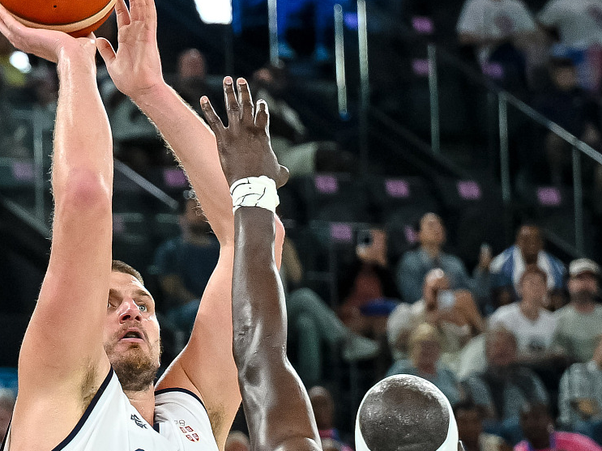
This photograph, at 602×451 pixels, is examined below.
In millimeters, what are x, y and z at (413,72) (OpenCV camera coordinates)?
(991, -1346, 20404)

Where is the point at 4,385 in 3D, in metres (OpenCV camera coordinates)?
(-1.99, 1.07, 15.38)

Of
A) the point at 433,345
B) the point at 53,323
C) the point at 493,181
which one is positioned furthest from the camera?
the point at 493,181

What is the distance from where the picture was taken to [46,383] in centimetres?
544

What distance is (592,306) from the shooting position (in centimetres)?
1730

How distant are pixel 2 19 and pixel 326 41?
1449 cm

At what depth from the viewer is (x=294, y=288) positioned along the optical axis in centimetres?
1672

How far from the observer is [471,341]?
16.4m

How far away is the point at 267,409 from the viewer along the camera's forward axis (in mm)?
5461

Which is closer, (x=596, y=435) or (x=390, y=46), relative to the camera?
(x=596, y=435)

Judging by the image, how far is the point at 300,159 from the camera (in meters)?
19.0

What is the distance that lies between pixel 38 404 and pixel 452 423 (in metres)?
1.06

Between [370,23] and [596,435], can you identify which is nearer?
[596,435]

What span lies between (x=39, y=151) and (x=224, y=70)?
2.97 meters

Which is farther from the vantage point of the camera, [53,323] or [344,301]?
[344,301]

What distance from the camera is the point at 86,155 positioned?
18.1 feet

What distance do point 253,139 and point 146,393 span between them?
2.48 feet

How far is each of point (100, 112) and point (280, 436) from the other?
3.02ft

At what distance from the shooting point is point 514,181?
19.3m

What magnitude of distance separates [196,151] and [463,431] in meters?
9.26

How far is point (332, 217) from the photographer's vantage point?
18124 mm

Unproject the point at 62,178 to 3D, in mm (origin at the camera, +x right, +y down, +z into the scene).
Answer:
(-567, -112, 5487)

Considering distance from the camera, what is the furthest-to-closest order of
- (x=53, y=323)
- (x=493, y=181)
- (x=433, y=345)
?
(x=493, y=181)
(x=433, y=345)
(x=53, y=323)
